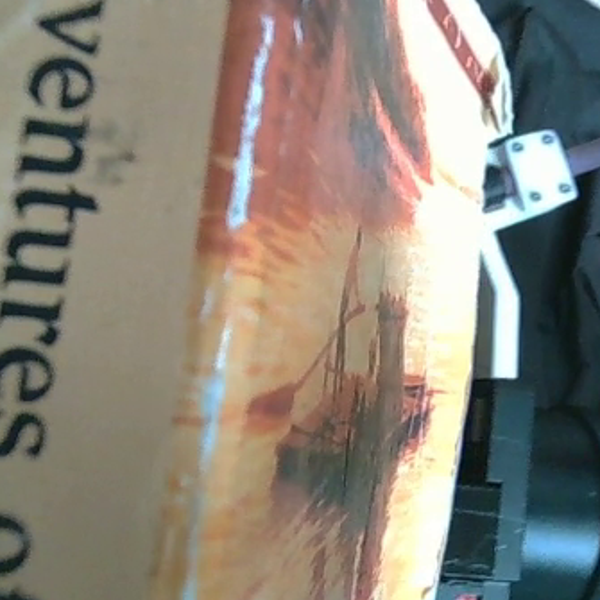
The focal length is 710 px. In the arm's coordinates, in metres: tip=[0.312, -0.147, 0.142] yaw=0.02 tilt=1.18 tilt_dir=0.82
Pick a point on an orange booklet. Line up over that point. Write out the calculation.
Orange booklet: pixel (212, 95)
Spot straight below the gripper: (404, 563)
Offset right in the picture ≈ -0.056 m
Offset up in the picture ≈ 0.035 m
Picture right, in the arm's axes = (cos(yaw), sin(yaw)) = (cos(0.02), sin(0.02)) = (1.000, 0.020)
Picture up, in the arm's axes = (-sin(yaw), cos(yaw)) = (-0.020, 1.000)
Move = offset right × picture right + offset up × picture up = -0.056 × (1.000, 0.020) + 0.035 × (-0.020, 1.000) = (-0.057, 0.034) m
Target = tip + move = (0.312, -0.147) + (-0.057, 0.034) = (0.255, -0.113) m
Length of the move = √((-0.057)² + 0.034²) = 0.066 m
Lined up to begin with (within 0.02 m)? 0.066 ≥ 0.02, so no
